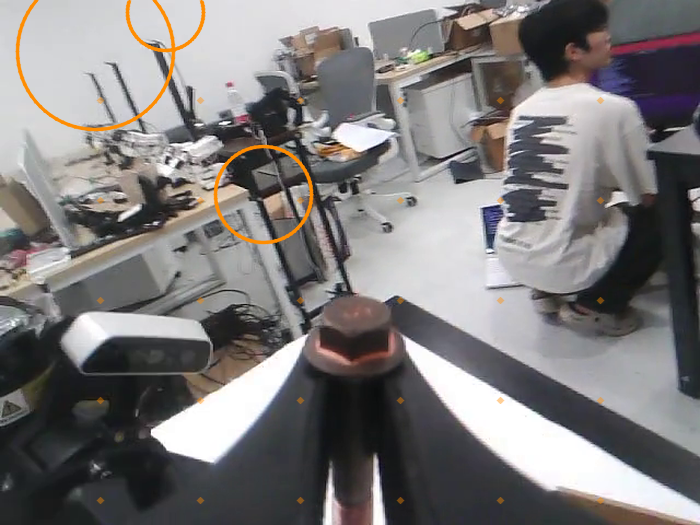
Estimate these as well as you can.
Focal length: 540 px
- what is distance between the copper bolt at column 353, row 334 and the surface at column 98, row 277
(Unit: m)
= 3.24
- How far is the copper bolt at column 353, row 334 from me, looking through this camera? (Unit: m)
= 0.10
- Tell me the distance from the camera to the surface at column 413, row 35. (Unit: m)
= 3.90
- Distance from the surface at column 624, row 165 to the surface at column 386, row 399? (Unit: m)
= 1.67
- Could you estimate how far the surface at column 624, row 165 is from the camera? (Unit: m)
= 1.55
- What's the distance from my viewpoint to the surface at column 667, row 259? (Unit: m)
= 1.37
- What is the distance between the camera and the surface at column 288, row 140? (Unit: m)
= 2.14
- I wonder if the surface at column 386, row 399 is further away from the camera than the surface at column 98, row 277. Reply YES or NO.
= NO
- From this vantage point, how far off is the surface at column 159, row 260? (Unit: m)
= 3.20
